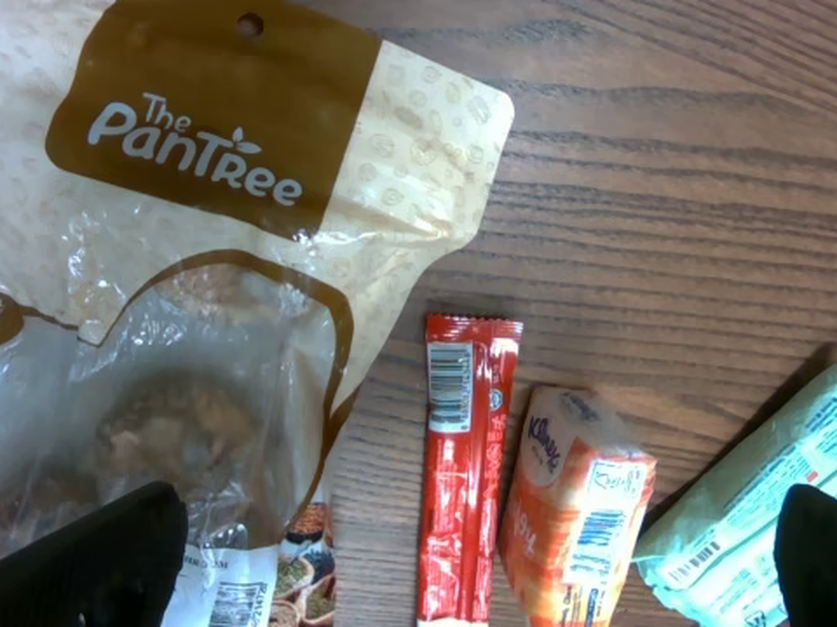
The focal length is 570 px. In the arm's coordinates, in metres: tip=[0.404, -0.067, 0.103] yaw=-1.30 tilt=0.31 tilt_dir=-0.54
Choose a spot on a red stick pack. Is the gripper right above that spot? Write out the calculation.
Red stick pack: at (469, 342)
Spot straight below the gripper: (399, 336)
Offset right in the image ≈ 0.023 m
Offset up in the image ≈ -0.001 m
Image right, in the arm's axes = (cos(yaw), sin(yaw)) = (cos(-1.30), sin(-1.30)) = (0.267, -0.964)
Image up, in the arm's axes = (-sin(yaw), cos(yaw)) = (0.964, 0.267)
Move = offset right * image right + offset up * image up = 0.023 * (0.267, -0.964) + (-0.001) * (0.964, 0.267) = (0.005, -0.022) m
Target = tip + move = (0.404, -0.067) + (0.005, -0.022) = (0.409, -0.089) m
Length of the move = sqrt(0.005^2 + (-0.022)^2) = 0.023 m
Lined up (within 0.02 m)? 0.023 >= 0.02, so no
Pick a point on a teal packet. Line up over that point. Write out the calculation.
Teal packet: at (834, 444)
Spot straight below the gripper: (399, 336)
Offset right in the image ≈ 0.169 m
Offset up in the image ≈ -0.047 m
Image right, in the arm's axes = (cos(yaw), sin(yaw)) = (cos(-1.30), sin(-1.30)) = (0.267, -0.964)
Image up, in the arm's axes = (-sin(yaw), cos(yaw)) = (0.964, 0.267)
Move = offset right * image right + offset up * image up = 0.169 * (0.267, -0.964) + (-0.047) * (0.964, 0.267) = (0.000, -0.175) m
Target = tip + move = (0.404, -0.067) + (0.000, -0.175) = (0.404, -0.242) m
Length of the move = sqrt(0.000^2 + (-0.175)^2) = 0.175 m
Lined up to begin with (within 0.02 m)? 0.175 >= 0.02, so no
